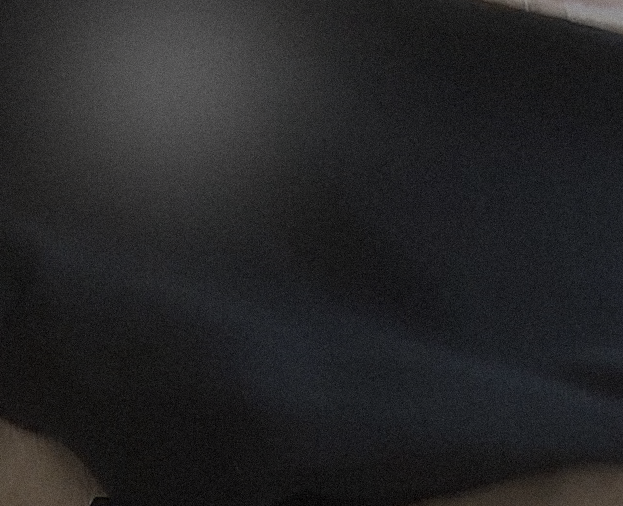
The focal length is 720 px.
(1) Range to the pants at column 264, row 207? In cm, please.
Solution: 17.5 centimetres
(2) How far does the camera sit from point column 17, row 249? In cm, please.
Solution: 16.7 centimetres
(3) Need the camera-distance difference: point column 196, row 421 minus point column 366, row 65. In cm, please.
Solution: -6.3 centimetres
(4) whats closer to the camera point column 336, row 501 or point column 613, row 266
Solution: point column 336, row 501
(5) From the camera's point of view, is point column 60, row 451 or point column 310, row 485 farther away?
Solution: point column 60, row 451
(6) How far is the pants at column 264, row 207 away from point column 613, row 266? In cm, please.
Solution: 9.4 centimetres
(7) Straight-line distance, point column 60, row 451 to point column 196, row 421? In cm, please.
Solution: 5.9 centimetres
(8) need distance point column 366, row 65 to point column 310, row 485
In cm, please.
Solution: 12.3 centimetres
